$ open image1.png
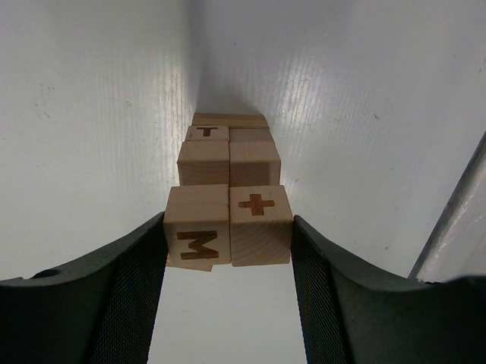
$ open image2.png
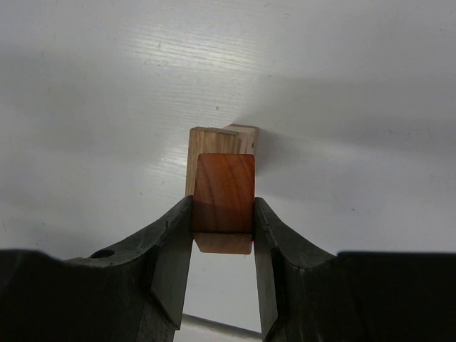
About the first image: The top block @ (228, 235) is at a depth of 13.6 cm.
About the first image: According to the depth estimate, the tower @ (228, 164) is 17.0 cm from the camera.
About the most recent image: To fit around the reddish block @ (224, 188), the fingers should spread 2.9 cm.
